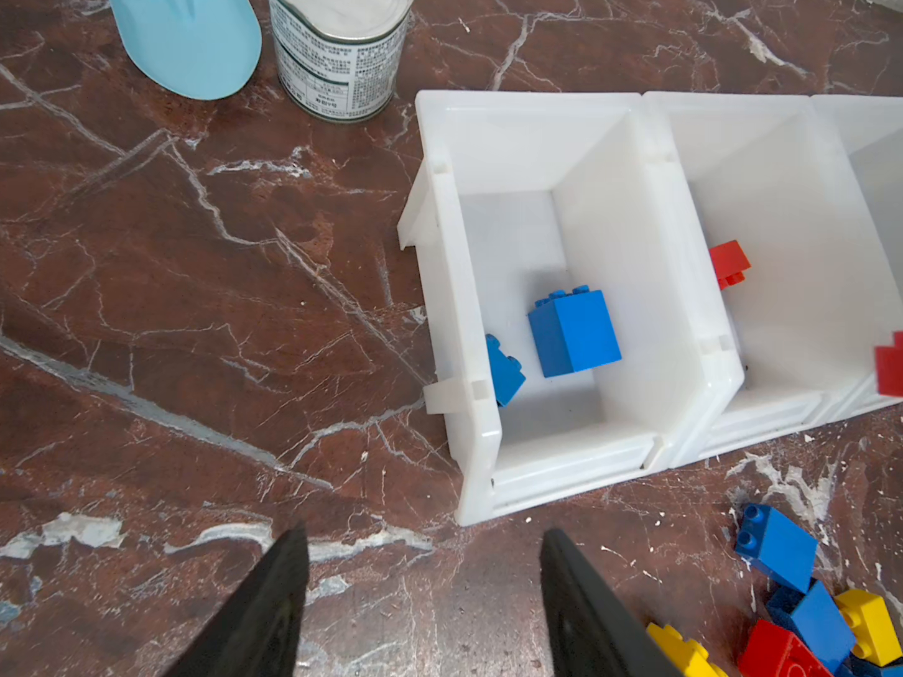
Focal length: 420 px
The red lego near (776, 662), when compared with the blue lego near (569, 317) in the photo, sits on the right.
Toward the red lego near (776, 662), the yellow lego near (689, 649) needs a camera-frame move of 5.8 cm right, 1.9 cm down and 1.6 cm forward.
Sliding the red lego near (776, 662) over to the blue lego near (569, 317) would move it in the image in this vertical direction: up.
